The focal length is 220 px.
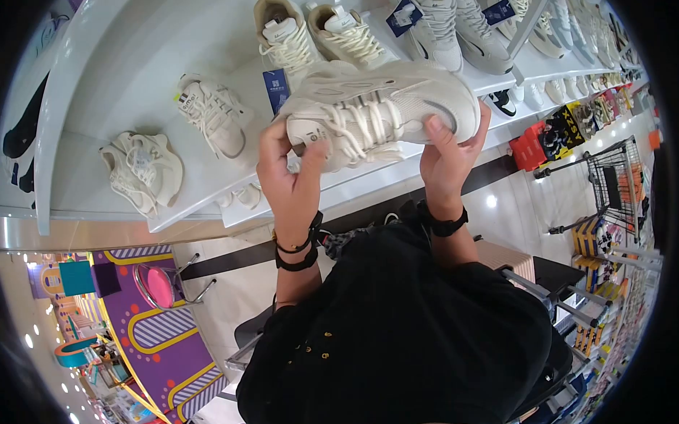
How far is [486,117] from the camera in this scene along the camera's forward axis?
0.645 ft

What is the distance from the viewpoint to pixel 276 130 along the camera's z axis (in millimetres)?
198

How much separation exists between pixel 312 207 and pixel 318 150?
2.81 inches

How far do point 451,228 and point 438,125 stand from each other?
0.589 feet

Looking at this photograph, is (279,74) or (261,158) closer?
(261,158)

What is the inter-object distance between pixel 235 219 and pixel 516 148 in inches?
66.09

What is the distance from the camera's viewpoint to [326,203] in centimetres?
139.4

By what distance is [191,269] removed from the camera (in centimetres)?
164.9

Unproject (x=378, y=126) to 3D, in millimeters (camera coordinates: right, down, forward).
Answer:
(38, -81, 200)

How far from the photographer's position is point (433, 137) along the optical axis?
0.196m

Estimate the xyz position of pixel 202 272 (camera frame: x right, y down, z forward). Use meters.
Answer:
(-1.199, 0.554, 1.645)

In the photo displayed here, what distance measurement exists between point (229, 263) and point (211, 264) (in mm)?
168

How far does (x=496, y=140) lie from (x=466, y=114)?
4.582 feet

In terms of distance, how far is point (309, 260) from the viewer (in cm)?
33.7

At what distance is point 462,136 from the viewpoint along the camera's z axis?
0.194 metres

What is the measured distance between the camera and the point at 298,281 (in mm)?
356

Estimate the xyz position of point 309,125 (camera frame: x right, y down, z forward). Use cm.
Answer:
(-2.8, -8.1, 19.7)

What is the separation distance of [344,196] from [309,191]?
114.4 cm

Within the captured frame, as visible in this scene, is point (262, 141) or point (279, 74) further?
point (279, 74)

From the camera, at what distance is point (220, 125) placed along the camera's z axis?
324mm
